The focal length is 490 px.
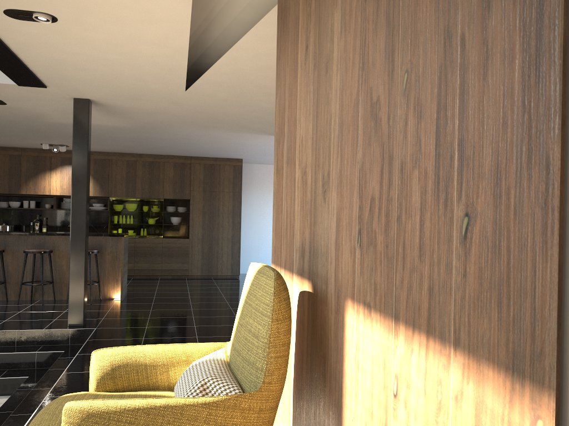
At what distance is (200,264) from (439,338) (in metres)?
10.1

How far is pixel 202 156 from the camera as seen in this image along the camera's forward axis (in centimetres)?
1093

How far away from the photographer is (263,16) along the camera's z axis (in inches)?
163

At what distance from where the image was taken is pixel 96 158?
34.3 feet

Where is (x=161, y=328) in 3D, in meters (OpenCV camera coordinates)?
(-1.45, 1.28, 5.82)

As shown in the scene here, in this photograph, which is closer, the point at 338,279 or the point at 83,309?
the point at 338,279

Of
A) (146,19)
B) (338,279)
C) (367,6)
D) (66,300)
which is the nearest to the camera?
(367,6)

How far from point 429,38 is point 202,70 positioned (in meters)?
4.81

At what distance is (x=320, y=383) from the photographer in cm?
202

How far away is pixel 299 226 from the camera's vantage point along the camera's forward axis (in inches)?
95.5

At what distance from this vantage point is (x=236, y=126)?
24.1ft

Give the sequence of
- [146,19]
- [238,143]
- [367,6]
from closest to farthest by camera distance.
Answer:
1. [367,6]
2. [146,19]
3. [238,143]

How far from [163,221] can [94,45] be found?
740 cm

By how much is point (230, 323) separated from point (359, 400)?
4735mm

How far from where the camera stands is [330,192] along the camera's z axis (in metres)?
1.95

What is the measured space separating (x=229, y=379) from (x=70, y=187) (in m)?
9.52

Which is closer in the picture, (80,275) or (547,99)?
(547,99)

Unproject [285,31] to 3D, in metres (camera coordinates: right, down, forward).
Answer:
(0.00, -1.09, 2.86)

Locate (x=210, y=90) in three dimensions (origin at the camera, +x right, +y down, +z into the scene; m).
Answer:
(-0.80, -1.40, 5.33)

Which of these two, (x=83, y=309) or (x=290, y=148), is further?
(x=83, y=309)

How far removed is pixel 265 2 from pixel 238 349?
290 centimetres

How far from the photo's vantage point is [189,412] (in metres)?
1.68

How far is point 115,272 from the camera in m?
7.80
